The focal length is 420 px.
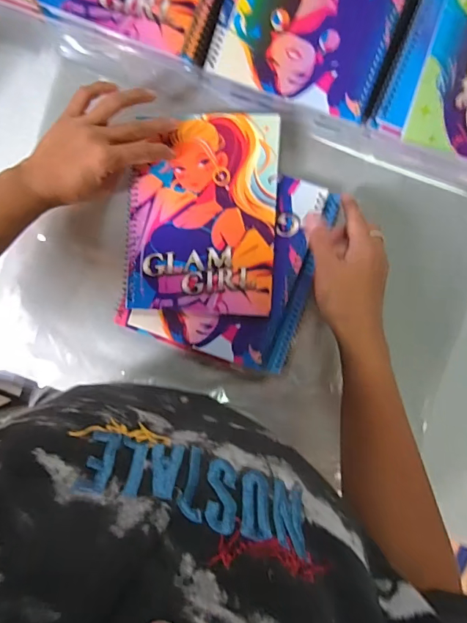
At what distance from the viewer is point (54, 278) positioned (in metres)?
0.45

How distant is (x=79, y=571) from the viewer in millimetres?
182

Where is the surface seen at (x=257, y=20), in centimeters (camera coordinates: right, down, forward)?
(2.3, -27.5, 36.9)

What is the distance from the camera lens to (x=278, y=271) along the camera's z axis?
0.43 meters

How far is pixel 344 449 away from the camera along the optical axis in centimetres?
38.8

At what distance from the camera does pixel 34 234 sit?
42.6 centimetres

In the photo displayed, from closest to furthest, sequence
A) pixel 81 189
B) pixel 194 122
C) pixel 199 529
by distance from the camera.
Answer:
1. pixel 199 529
2. pixel 81 189
3. pixel 194 122

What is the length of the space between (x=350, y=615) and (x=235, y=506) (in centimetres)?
6.9

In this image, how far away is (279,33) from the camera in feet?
1.23

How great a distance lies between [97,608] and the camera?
0.17 m

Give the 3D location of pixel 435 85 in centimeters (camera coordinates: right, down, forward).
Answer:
(19.0, -21.7, 39.4)

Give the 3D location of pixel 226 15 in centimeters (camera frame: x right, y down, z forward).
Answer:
(-0.6, -28.1, 36.8)

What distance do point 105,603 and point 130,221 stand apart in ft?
1.05

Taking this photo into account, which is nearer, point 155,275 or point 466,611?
point 466,611

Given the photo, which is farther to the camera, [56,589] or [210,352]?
[210,352]

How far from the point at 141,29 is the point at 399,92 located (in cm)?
25.4

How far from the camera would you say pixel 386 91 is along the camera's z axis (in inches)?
15.69

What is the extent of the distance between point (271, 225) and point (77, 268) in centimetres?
21.4

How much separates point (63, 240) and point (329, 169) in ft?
0.96

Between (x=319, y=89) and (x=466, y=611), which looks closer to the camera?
(x=466, y=611)

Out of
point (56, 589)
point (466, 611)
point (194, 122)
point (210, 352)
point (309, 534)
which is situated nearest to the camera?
point (56, 589)

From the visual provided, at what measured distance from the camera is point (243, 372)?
1.504ft

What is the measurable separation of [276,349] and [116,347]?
0.565 ft
